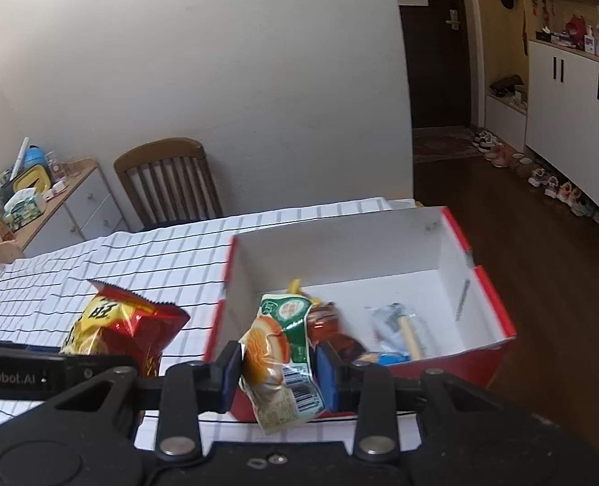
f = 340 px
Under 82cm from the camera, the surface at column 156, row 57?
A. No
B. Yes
A

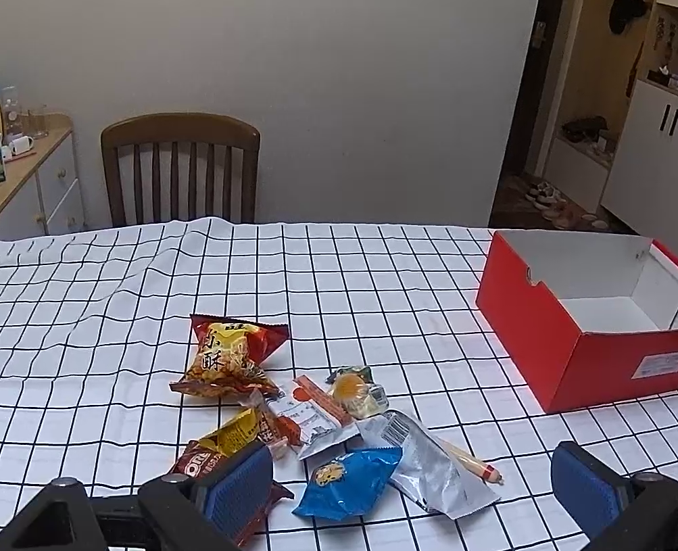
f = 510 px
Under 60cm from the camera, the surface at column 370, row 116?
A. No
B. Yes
A

